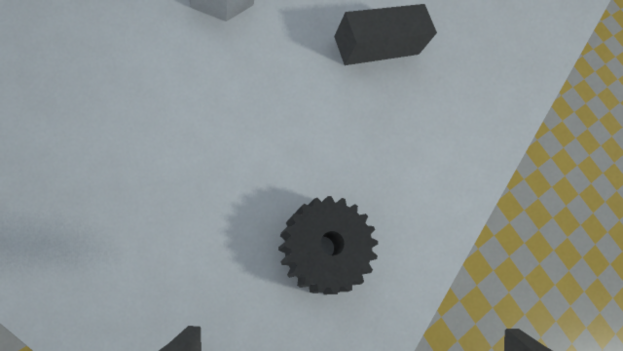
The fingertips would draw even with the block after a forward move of 5 inches.
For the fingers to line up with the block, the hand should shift 1 inch to the right.
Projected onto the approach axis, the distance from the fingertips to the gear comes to 3 inches.
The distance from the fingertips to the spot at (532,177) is 8 inches.
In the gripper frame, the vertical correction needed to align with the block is 5 inches up.
